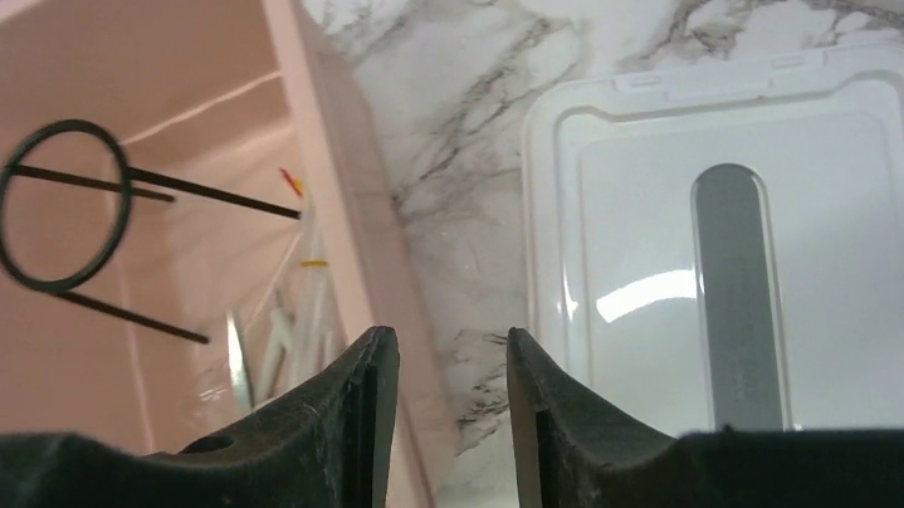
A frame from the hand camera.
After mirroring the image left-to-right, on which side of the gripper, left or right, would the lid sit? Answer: Left
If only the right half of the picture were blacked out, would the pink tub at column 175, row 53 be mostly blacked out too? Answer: No
